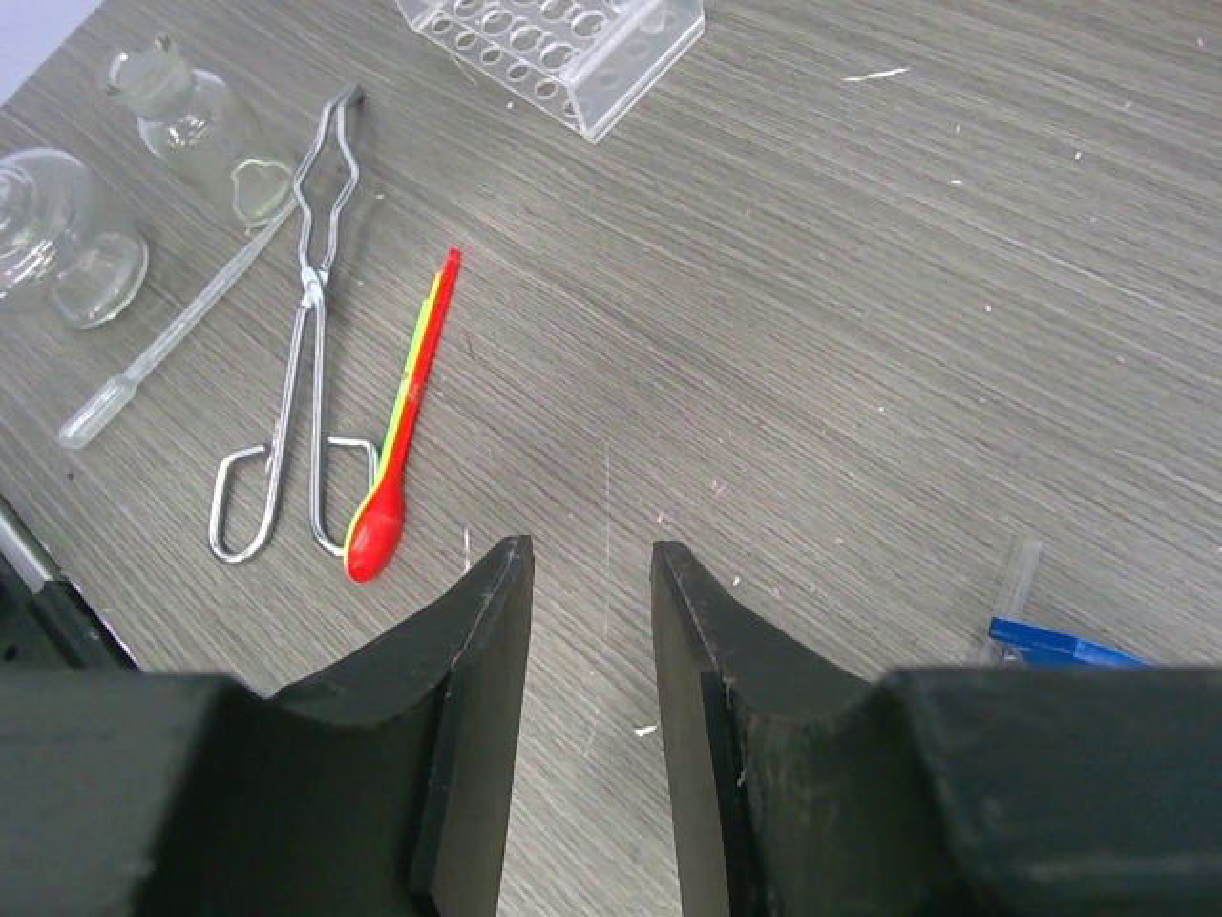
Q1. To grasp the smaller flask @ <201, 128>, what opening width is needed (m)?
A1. ~0.043 m.

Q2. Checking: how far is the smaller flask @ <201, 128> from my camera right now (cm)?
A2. ~31.1 cm.

